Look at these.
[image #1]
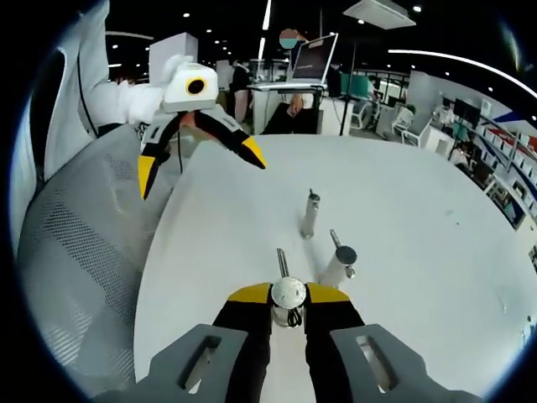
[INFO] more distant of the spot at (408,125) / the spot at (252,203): the spot at (408,125)
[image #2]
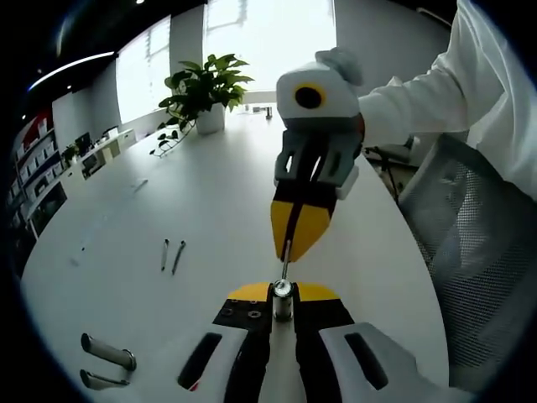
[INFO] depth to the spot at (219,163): 41.0 centimeters
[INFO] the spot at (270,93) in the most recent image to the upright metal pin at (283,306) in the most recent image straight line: 232.6 centimeters
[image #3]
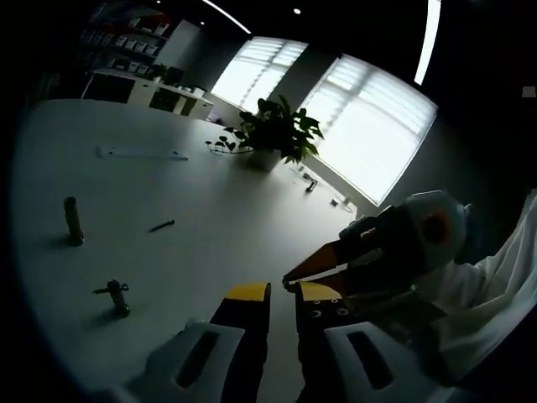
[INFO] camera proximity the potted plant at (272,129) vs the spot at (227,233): the spot at (227,233)
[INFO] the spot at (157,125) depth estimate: 54.0 centimeters
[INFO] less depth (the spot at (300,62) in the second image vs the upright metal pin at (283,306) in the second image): the upright metal pin at (283,306) in the second image
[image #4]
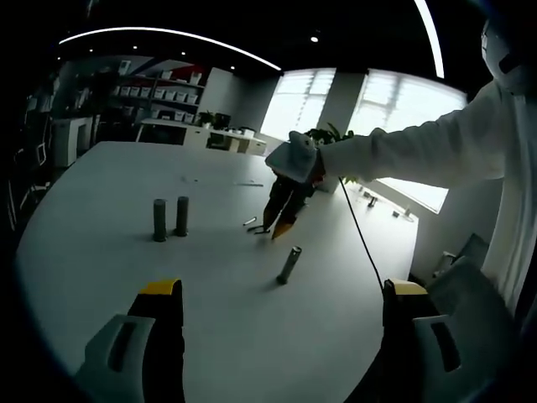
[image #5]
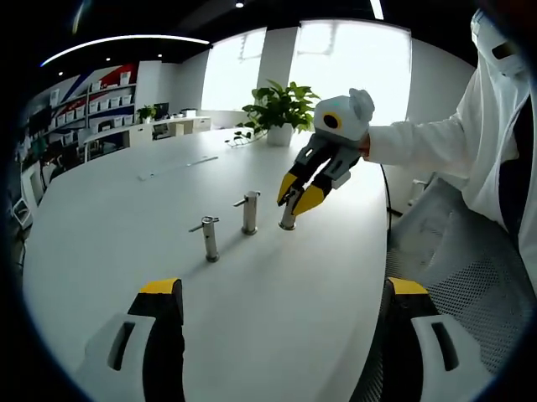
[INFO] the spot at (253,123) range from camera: 78.4 centimeters
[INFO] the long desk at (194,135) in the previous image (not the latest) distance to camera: 244.4 centimeters
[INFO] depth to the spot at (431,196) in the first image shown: 32.7 centimeters
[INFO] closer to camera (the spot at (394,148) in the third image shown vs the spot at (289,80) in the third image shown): the spot at (394,148) in the third image shown
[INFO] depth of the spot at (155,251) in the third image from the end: 20.2 centimeters
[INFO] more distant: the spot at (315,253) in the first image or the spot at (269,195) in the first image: the spot at (269,195) in the first image
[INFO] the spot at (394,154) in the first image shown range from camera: 52.1 centimeters
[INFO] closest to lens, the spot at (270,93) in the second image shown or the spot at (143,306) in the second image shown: the spot at (143,306) in the second image shown
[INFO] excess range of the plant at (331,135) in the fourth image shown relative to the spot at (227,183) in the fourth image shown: 28.0 centimeters
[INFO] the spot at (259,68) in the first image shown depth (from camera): 353.8 centimeters
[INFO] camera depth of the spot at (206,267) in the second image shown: 18.5 centimeters
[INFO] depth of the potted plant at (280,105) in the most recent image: 78.5 centimeters
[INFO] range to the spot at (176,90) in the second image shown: 55.0 centimeters
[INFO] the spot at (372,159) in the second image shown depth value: 188.6 centimeters
